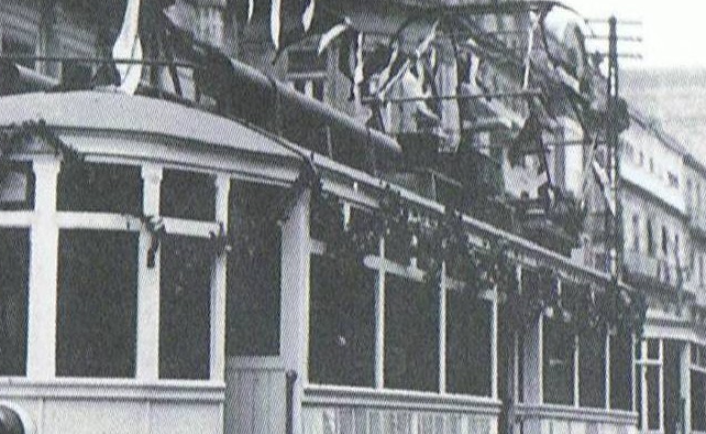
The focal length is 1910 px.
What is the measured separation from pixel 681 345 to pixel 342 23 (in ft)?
24.0

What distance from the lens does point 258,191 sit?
10184 millimetres

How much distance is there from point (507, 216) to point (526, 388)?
1.45 metres

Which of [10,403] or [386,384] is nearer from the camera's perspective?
[10,403]

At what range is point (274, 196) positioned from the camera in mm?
10263

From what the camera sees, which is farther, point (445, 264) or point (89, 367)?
point (445, 264)

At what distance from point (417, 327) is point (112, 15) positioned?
17.3 m

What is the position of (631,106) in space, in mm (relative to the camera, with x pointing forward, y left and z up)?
(61694, -9034, 3601)

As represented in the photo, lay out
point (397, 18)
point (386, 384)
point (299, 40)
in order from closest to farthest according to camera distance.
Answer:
point (386, 384), point (299, 40), point (397, 18)

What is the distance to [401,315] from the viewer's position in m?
12.0

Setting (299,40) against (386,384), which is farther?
(299,40)

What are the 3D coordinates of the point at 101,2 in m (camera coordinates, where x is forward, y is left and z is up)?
(28.25, 3.62, 3.09)

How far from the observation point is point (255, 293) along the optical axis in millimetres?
10330

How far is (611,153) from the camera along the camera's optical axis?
28826mm

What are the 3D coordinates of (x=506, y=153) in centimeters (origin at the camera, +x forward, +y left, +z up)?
(2237, -179, 74)

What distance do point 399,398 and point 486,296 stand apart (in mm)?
2203

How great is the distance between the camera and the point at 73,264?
9.52m

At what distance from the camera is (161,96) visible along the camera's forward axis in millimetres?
11362

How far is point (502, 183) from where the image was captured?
669 inches

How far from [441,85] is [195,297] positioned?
108ft

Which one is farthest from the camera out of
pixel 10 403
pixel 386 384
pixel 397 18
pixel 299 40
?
pixel 397 18

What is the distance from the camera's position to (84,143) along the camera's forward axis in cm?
956

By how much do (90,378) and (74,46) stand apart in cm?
1912
